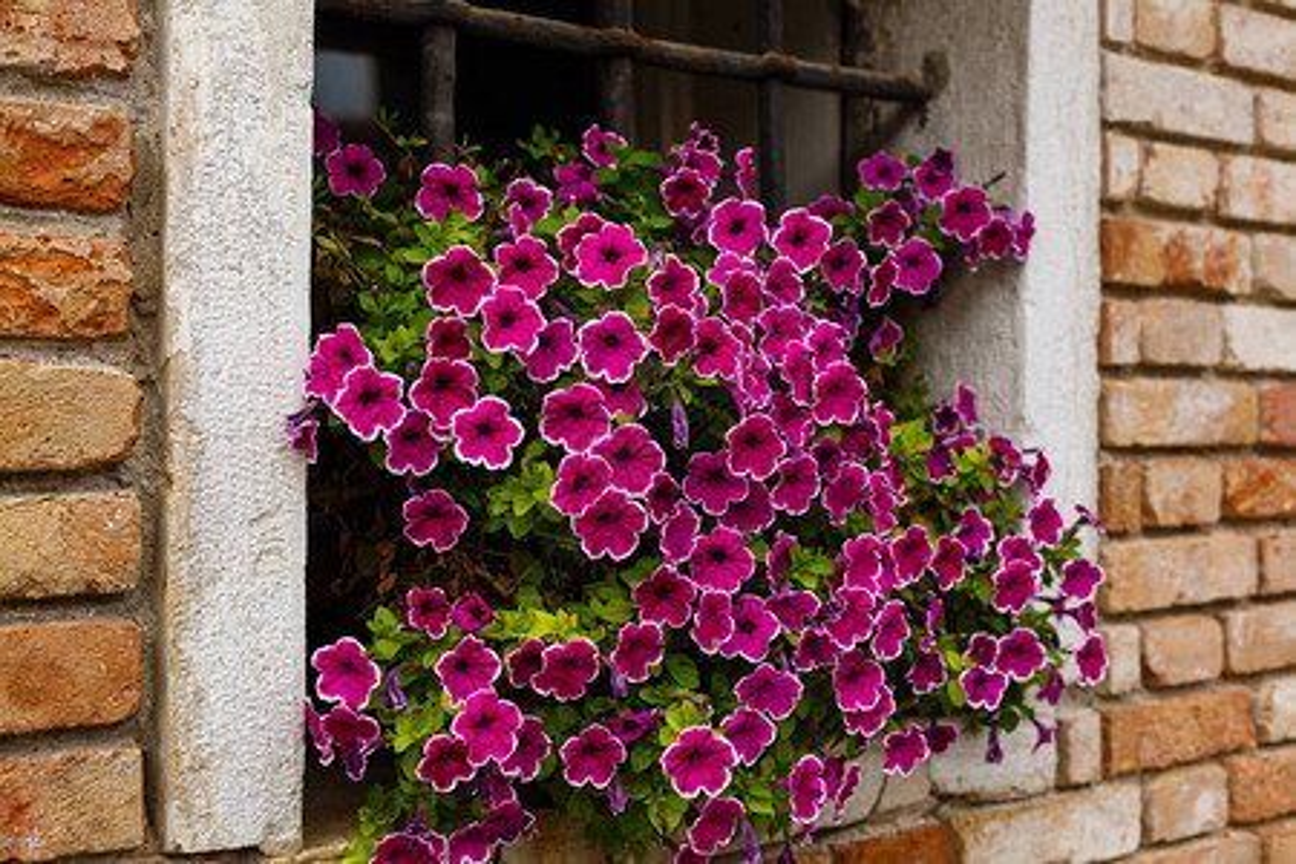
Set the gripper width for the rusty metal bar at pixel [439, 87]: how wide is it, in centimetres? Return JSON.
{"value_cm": 2.1}
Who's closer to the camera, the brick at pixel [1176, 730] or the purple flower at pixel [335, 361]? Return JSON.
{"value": "purple flower"}
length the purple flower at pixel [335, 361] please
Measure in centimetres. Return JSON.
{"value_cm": 4.9}
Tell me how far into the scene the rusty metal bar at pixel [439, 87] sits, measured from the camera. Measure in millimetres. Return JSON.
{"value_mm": 1484}
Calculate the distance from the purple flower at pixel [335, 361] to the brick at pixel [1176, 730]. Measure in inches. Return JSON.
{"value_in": 33.7}
